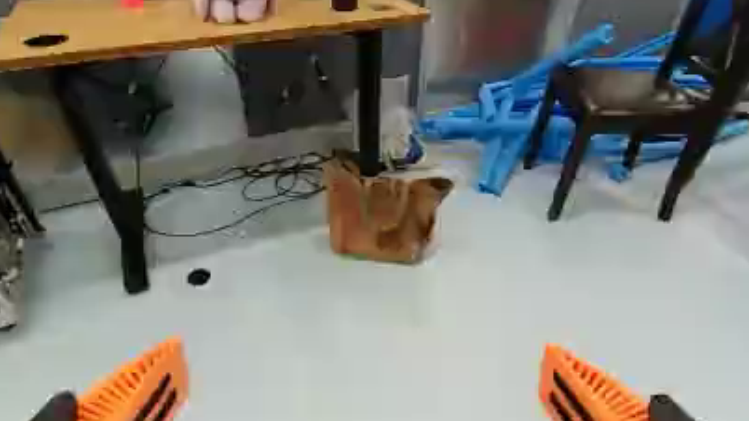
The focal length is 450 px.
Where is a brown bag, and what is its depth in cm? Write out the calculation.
Position in the image: (382, 218)
Edges: (326, 203), (434, 224)
Span in pixels = √((434 − 326)² + (224 − 203)²) = 110 px
Real span ≈ 34.7 cm
Distance = focal length × real span / span in pixels = 450 × 34.7 / 110 = 142.0 cm
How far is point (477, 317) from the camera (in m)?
1.315
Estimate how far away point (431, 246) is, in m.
1.564
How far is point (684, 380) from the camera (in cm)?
115.4
